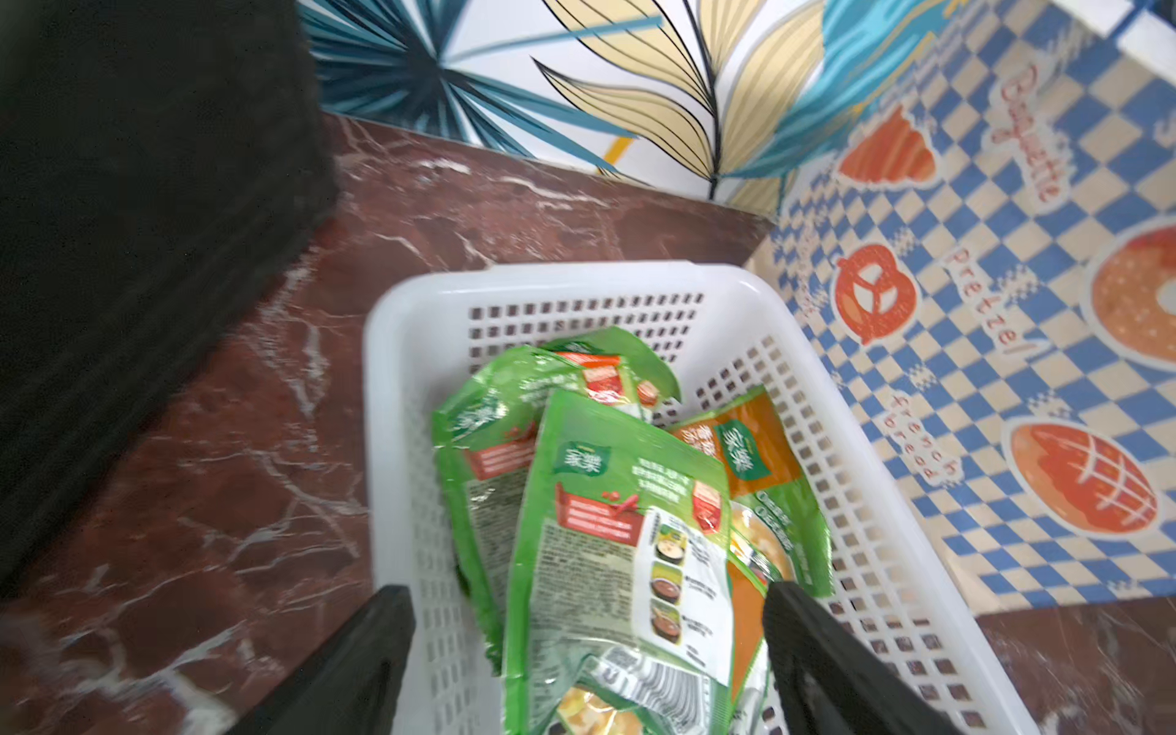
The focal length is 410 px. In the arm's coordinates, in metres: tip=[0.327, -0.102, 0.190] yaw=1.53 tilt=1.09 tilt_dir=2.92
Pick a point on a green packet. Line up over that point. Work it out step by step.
Green packet: at (622, 618)
Where the gripper would land: (513, 627)
Offset right in the picture ≈ 0.049 m
Offset up in the picture ≈ 0.004 m
Picture right, in the arm's axes = (cos(yaw), sin(yaw)) = (cos(1.53), sin(1.53)) = (0.041, 0.999)
Picture up, in the arm's axes = (-sin(yaw), cos(yaw)) = (-0.999, 0.041)
Move = offset right * picture right + offset up * picture up = 0.049 * (0.041, 0.999) + 0.004 * (-0.999, 0.041) = (-0.002, 0.049) m
Target = tip + move = (0.327, -0.102) + (-0.002, 0.049) = (0.325, -0.053) m
Length of the move = sqrt((-0.002)^2 + 0.049^2) = 0.049 m
Lined up to begin with (within 0.02 m)? 0.049 >= 0.02, so no
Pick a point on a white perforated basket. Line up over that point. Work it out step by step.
White perforated basket: at (708, 315)
Where the gripper would land: (513, 627)
Offset right in the picture ≈ 0.117 m
Offset up in the picture ≈ 0.178 m
Picture right, in the arm's axes = (cos(yaw), sin(yaw)) = (cos(1.53), sin(1.53)) = (0.041, 0.999)
Picture up, in the arm's axes = (-sin(yaw), cos(yaw)) = (-0.999, 0.041)
Move = offset right * picture right + offset up * picture up = 0.117 * (0.041, 0.999) + 0.178 * (-0.999, 0.041) = (-0.173, 0.124) m
Target = tip + move = (0.327, -0.102) + (-0.173, 0.124) = (0.154, 0.022) m
Length of the move = sqrt((-0.173)^2 + 0.124^2) = 0.213 m
Lined up to begin with (within 0.02 m)? 0.213 >= 0.02, so no
